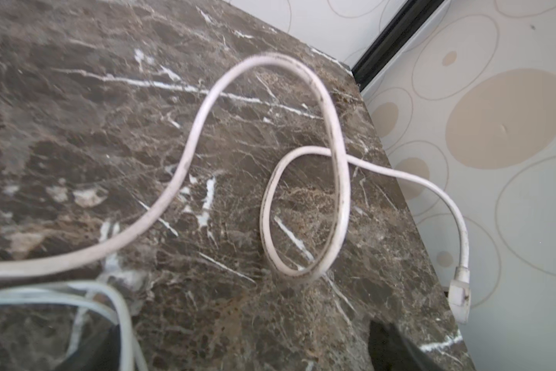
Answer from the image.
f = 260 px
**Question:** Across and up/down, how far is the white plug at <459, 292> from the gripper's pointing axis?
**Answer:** right by 20.0 centimeters, down by 10.0 centimeters

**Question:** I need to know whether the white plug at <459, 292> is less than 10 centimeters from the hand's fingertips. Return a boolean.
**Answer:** false

